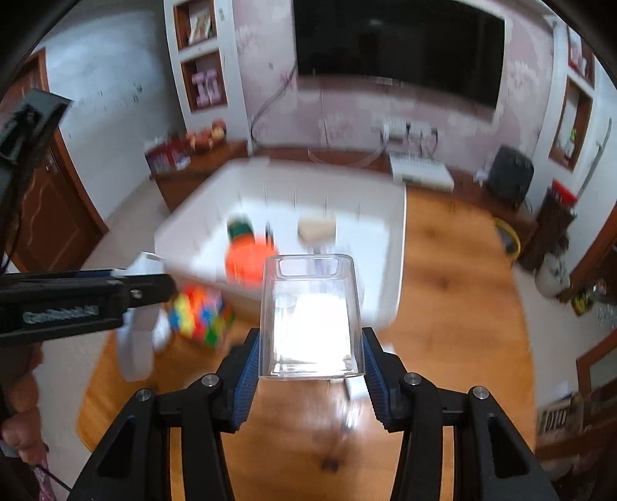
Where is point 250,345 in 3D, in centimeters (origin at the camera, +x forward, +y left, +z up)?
(9.8, 2.7, -3.2)

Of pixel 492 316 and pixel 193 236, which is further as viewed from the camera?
pixel 193 236

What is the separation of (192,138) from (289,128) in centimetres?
57.3

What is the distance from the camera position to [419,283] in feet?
1.038

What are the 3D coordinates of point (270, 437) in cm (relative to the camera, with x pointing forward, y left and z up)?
(20.1, 4.3, -17.1)

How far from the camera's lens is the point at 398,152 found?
47.24 inches

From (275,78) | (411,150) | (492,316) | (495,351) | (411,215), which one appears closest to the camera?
(495,351)

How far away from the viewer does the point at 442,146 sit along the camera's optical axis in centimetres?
108.3

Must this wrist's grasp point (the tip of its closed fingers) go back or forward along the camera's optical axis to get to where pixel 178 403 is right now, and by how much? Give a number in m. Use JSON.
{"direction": "back", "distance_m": 0.066}

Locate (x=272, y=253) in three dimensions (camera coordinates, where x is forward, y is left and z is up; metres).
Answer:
(0.306, 0.051, 0.024)

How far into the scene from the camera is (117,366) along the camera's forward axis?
0.238 m

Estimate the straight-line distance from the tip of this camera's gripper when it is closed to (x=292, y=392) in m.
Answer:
0.141

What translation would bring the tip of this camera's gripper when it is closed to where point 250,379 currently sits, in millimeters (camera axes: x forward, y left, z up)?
(-43, 26, -6)

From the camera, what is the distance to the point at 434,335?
26.5 centimetres

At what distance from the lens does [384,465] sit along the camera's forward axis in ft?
0.573

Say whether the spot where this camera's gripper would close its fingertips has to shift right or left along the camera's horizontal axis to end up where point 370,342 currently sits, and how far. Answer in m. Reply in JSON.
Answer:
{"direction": "right", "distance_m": 0.025}

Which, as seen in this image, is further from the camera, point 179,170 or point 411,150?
point 411,150

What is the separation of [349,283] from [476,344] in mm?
249

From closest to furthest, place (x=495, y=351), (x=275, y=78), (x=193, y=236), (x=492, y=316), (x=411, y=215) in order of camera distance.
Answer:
1. (x=495, y=351)
2. (x=492, y=316)
3. (x=193, y=236)
4. (x=411, y=215)
5. (x=275, y=78)

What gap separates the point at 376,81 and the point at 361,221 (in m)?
1.059

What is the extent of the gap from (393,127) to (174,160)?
1.214 meters

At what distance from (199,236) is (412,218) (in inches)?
14.83

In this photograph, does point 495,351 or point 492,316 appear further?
point 492,316

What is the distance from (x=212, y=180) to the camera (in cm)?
36.0

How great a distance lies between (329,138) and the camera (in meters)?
1.241

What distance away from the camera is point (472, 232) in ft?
1.259

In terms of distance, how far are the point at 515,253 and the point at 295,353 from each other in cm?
121.4
